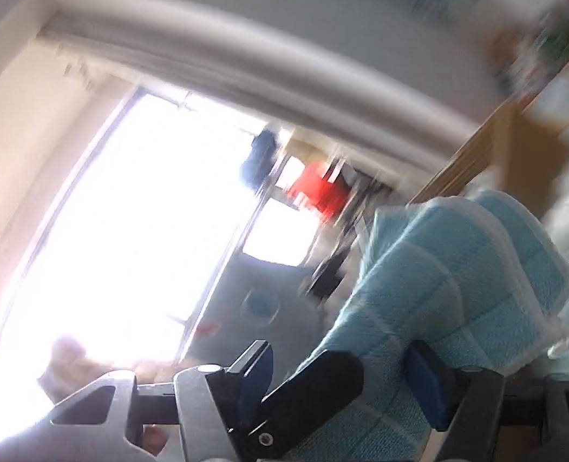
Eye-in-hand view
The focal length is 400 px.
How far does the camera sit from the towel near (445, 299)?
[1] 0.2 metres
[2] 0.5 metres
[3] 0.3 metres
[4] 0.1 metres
[4]
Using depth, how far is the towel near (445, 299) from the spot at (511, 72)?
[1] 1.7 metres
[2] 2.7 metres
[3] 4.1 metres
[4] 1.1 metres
[1]
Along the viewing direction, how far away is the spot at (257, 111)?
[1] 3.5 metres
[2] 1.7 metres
[2]
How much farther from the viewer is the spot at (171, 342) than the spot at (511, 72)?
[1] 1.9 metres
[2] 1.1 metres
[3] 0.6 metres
[2]
